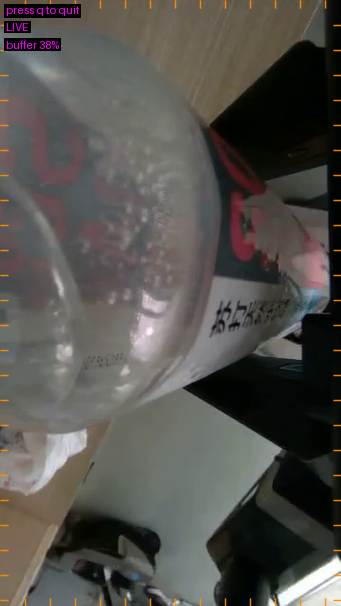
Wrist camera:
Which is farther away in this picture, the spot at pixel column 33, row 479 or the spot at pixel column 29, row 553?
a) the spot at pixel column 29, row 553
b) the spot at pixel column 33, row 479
a)
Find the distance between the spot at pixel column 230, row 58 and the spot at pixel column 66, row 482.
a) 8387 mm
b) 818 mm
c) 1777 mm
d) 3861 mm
b)
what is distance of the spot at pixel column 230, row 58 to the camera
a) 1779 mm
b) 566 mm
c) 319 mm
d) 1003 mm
c)
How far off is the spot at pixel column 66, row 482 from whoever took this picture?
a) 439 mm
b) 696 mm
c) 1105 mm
b)
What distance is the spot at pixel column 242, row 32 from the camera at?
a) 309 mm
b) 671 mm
a)
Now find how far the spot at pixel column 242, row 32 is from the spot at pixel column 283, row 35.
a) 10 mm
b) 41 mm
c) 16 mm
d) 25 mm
b)
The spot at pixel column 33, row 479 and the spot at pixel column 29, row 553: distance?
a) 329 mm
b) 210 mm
a)
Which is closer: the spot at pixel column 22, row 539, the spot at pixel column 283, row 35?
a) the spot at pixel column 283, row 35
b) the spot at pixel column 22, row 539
a)
